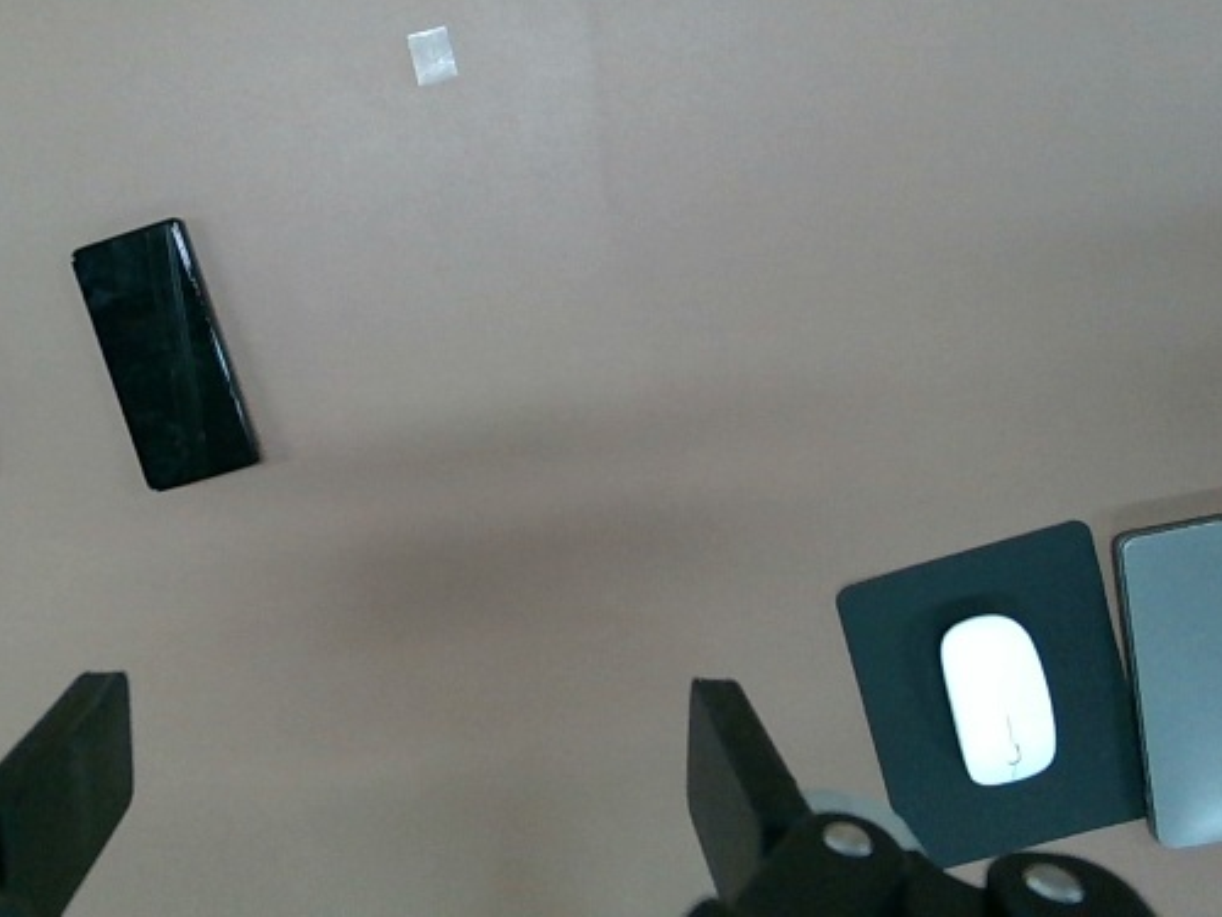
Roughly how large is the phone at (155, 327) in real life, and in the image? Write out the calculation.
Actual size ≈ 15.7 cm
Edges: (124, 233), (206, 478)
Size in the image = √((206 - 124)² + (478 - 233)²) = 258 px
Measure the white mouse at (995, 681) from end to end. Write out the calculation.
Actual size ≈ 10.8 cm
Edges: (980, 618), (1019, 782)
Size in the image = √((1019 - 980)² + (782 - 618)²) = 169 px
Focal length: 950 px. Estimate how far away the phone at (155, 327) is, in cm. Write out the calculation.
Depth = focal length × actual size / size in the image = 950 × 15.7 / 258 = 57.8 cm
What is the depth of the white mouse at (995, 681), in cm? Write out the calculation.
Depth = focal length × actual size / size in the image = 950 × 10.8 / 169 = 60.7 cm
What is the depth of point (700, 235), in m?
0.56
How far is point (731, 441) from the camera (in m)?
0.58
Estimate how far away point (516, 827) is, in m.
0.61
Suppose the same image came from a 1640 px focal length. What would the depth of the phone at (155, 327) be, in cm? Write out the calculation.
Depth = focal length × actual size / size in the image = 1640 × 15.7 / 258 = 99.8 cm
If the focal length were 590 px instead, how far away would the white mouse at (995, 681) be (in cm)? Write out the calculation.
Depth = focal length × actual size / size in the image = 590 × 10.8 / 169 = 37.7 cm
